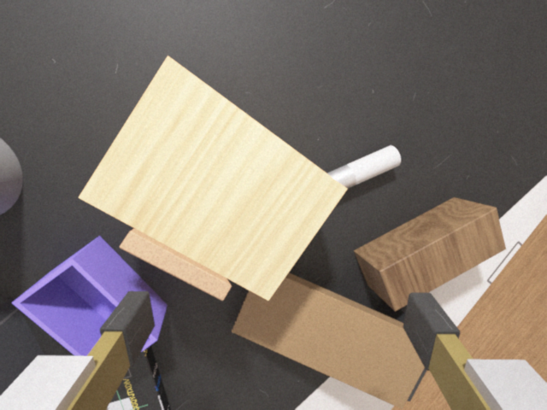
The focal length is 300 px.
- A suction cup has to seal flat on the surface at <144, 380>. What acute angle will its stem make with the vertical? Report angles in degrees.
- ~0°.
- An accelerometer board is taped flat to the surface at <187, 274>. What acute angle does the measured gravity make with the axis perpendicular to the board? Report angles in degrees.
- ~13°.
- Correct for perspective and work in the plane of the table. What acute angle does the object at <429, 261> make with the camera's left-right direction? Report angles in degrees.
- ~25°.
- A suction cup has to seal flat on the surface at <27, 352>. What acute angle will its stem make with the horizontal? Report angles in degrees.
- ~0°.
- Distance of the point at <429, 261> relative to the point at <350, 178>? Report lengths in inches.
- ~4 in.
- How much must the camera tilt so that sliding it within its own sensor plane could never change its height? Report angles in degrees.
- ~17°.
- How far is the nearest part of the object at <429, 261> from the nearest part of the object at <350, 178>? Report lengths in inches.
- ~2 in.
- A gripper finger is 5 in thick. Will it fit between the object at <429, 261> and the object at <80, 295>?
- Yes.
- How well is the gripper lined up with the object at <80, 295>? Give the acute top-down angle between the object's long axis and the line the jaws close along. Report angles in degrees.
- ~55°.
